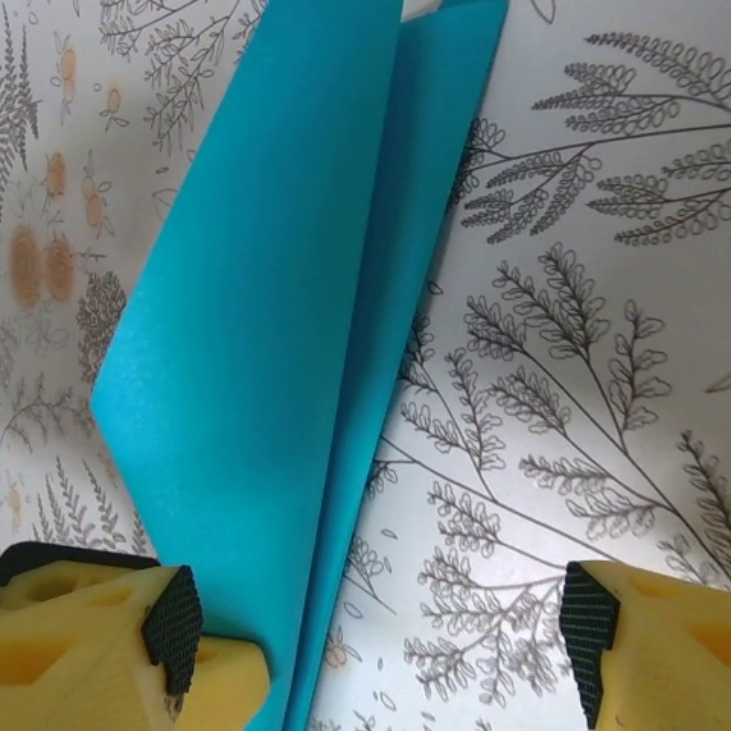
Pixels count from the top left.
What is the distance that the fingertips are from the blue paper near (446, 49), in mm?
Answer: Something like 103 mm.
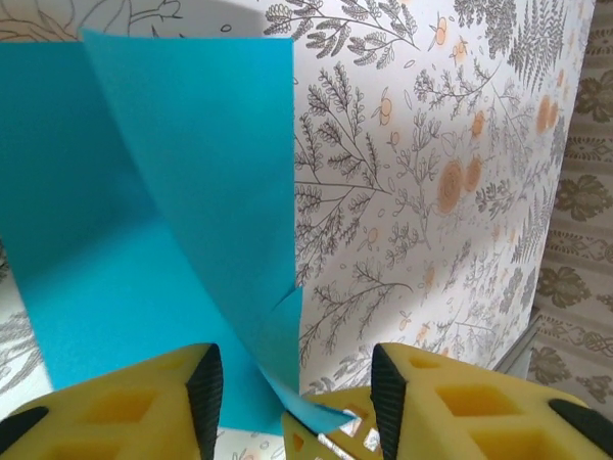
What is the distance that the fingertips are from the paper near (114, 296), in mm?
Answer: Something like 63 mm.
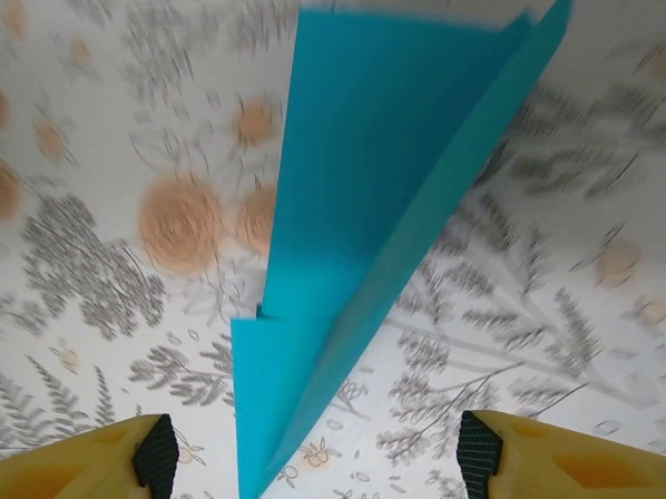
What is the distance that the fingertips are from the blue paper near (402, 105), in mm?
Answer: Something like 113 mm.
